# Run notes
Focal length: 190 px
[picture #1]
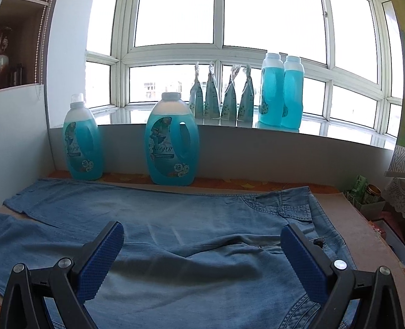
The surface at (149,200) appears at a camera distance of 18.8 inches.
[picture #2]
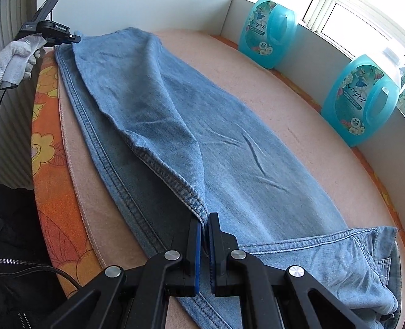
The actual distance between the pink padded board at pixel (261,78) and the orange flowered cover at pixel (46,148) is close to 18.0 inches.
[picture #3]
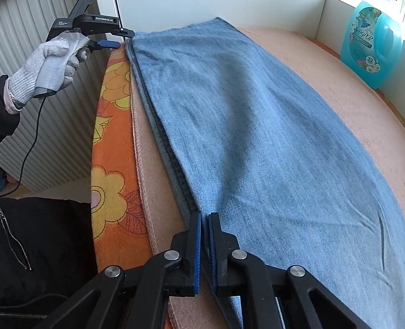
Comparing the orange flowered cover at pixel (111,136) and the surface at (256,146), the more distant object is the orange flowered cover at pixel (111,136).
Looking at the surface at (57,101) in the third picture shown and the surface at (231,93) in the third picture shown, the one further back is the surface at (57,101) in the third picture shown.
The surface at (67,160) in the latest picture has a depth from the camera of 28.3 inches.
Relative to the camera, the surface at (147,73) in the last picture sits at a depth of 9.3 inches.
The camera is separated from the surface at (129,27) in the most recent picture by 13.5 inches.
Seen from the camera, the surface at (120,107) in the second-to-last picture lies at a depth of 8.6 inches.
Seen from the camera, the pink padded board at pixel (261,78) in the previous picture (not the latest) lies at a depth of 16.5 inches.
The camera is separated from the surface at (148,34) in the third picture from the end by 44.3 inches.
